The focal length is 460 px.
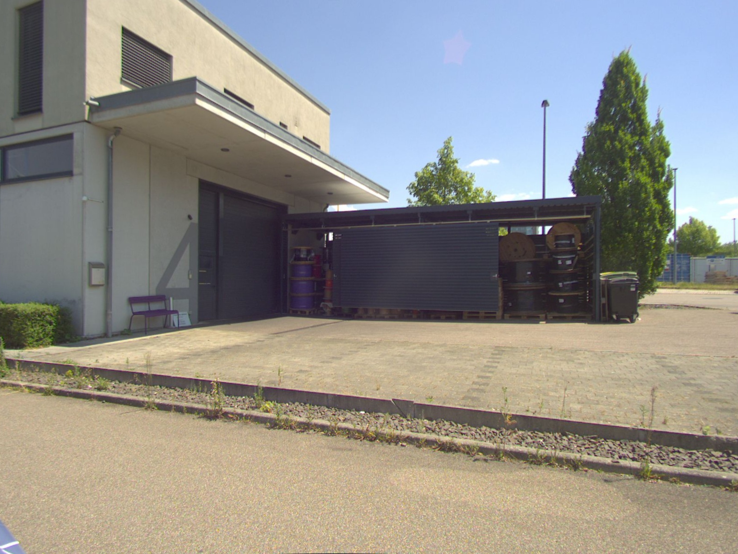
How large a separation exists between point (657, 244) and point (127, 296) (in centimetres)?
1727

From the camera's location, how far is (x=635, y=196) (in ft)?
55.7

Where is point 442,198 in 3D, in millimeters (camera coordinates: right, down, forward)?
(3809, -4001, 24590)

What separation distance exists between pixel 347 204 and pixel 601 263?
34.9ft

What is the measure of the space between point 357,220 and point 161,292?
7.71 m

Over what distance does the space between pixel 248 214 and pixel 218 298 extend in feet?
11.1

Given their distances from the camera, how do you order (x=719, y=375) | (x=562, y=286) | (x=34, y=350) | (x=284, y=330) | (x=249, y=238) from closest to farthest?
1. (x=719, y=375)
2. (x=34, y=350)
3. (x=284, y=330)
4. (x=562, y=286)
5. (x=249, y=238)

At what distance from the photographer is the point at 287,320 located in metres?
15.6

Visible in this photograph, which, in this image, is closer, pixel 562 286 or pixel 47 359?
pixel 47 359

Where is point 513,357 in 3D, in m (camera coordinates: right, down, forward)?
(2.41, 1.31, 7.96)

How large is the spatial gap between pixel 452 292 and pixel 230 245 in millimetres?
7393

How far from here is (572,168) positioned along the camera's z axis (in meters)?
19.1

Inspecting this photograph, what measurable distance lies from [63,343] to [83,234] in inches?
91.2

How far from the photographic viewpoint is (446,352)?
27.9ft

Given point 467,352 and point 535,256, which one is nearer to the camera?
point 467,352

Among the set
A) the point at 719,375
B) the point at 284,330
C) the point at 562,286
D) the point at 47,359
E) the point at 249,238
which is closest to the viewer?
the point at 719,375

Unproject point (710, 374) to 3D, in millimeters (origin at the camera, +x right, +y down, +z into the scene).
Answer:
(4642, 1292, 6642)

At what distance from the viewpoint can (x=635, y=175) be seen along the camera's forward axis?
16.9m

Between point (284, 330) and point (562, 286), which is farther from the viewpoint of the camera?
point (562, 286)

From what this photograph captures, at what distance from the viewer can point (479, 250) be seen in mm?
14641

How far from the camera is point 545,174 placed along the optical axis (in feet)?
64.3

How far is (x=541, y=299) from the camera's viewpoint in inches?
579

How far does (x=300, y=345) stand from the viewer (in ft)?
30.8
